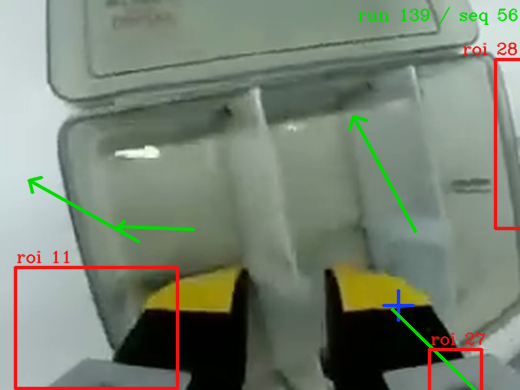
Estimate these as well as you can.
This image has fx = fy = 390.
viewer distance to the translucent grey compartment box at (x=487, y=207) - 6.2 inches
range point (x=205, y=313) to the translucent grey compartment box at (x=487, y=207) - 5.2 inches
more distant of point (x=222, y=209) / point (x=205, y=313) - point (x=222, y=209)
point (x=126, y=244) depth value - 5.7 inches
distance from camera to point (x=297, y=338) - 6.4 inches
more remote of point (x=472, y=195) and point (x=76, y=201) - point (x=472, y=195)
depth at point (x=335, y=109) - 6.4 inches
